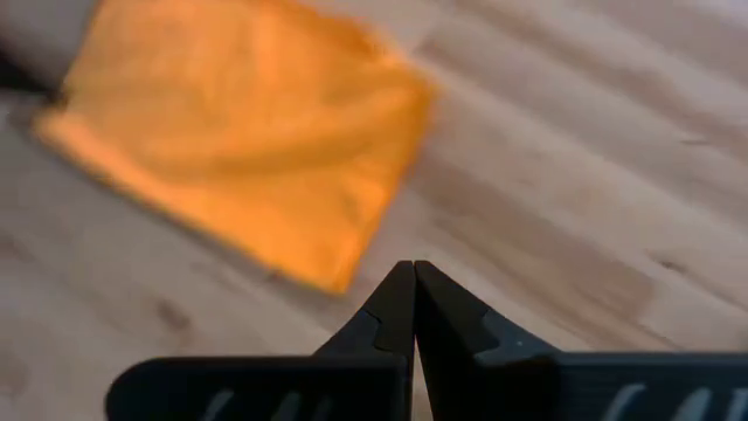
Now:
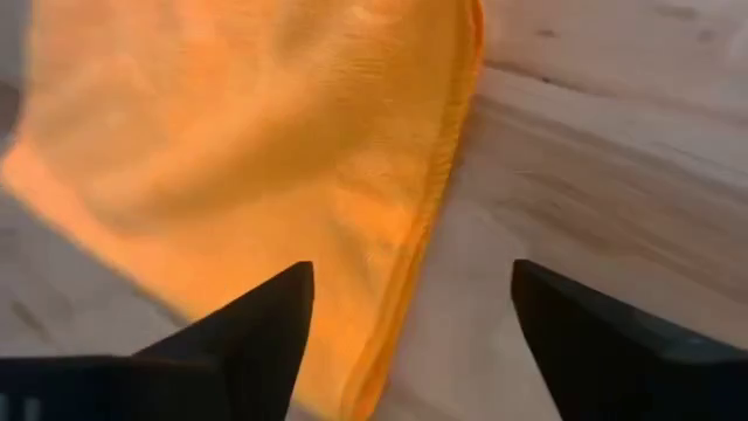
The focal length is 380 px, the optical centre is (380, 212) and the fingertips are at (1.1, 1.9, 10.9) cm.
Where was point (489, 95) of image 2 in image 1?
[428, 147]
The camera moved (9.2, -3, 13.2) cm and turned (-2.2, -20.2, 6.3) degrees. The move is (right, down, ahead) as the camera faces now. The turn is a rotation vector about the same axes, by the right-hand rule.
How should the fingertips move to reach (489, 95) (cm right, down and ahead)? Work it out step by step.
In image 1: (428, 147)
Lens distortion: small
Without the rotation = (428, 147) rotated by (2.2, 20.2, -6.3) degrees = (568, 110)
Parallax in x = 568 - 489 = 79 px
Pixels from centre = 568 - 380 = 188 px
Depth = (focal length * move right - pixels from centre * move ahead) / parallax = (380 * 9.2 - 188 * 13.2) / 79 = (3496 - 2481.6) / 79 = 1014.4 / 79 = 12.8 cm
Right of the camera = (x - centre x) * depth / focal length = (489 - 380) * 12.8 / 380 = 3.7 cm
Down from the camera = (y - centre y) * depth / focal length = (95 - 212) * 12.8 / 380 = -3.9 cm
From the fingertips = (right, down, depth) - fingertips = (3.7, -3.9, 12.8) - (1.1, 1.9, 10.9) = (2.6, -5.8, 1.9) cm
Is that point where the fingertips would close? no
